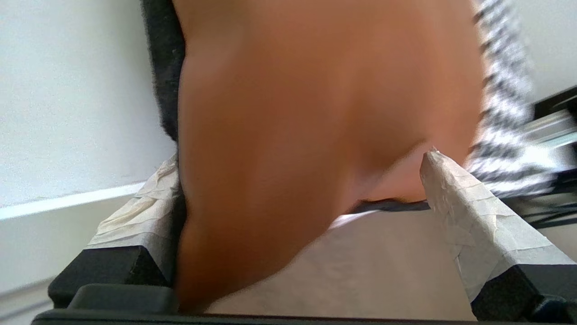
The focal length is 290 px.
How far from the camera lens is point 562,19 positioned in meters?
0.44
